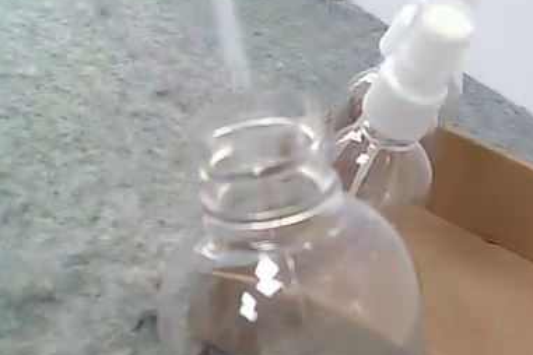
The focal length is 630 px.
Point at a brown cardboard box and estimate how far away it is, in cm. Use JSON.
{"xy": [525, 257], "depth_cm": 35.2}
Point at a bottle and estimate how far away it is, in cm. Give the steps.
Location: (382, 162)
Edge pixels: (360, 198), (471, 22)
Apparent size = √((471 − 360)² + (198 − 22)²) = 208 px
Actual size ≈ 7.0 cm
Distance from the camera = focal length × actual size ÷ apparent size = 630 × 7.0 ÷ 208 = 21.2 cm
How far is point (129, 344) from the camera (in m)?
0.25
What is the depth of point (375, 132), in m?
0.21
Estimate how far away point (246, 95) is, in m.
0.41
